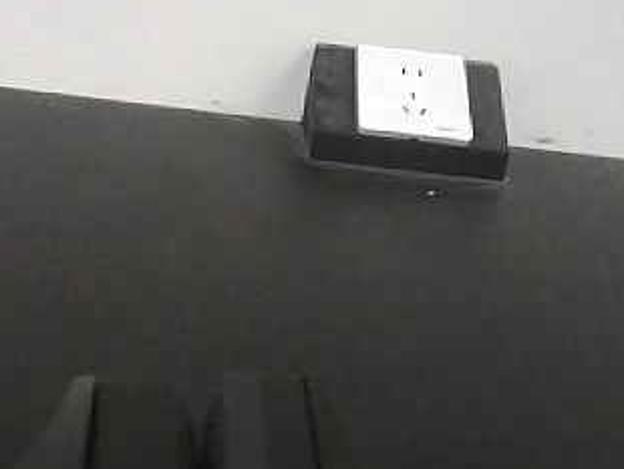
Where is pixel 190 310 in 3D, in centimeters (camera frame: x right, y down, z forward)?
(-6.3, 4.0, 51.4)

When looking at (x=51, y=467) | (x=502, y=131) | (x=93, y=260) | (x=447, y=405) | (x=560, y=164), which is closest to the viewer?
(x=51, y=467)

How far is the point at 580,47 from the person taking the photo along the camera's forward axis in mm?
829

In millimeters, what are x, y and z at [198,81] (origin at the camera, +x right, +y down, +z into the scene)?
(-93, -126, 811)

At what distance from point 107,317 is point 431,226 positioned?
0.849 ft

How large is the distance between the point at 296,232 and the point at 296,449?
52.5 centimetres

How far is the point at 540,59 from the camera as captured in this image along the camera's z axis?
0.830 metres

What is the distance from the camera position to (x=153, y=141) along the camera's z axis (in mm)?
731

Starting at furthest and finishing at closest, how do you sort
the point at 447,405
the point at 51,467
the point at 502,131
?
the point at 502,131 → the point at 447,405 → the point at 51,467

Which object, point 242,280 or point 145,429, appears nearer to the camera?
point 145,429

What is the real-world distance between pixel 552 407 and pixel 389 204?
0.772ft

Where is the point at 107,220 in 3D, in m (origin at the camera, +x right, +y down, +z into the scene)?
(-0.124, -0.008, 0.595)

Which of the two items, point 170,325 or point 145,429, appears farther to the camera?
point 170,325

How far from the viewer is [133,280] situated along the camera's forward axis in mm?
533

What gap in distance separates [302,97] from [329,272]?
0.910 ft

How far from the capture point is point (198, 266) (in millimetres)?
562

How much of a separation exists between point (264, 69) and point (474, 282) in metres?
0.296

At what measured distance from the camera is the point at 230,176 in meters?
0.695

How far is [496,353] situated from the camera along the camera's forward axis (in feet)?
1.736

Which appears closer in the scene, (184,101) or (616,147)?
(184,101)

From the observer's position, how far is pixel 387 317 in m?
0.544

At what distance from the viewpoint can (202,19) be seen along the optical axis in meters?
0.789
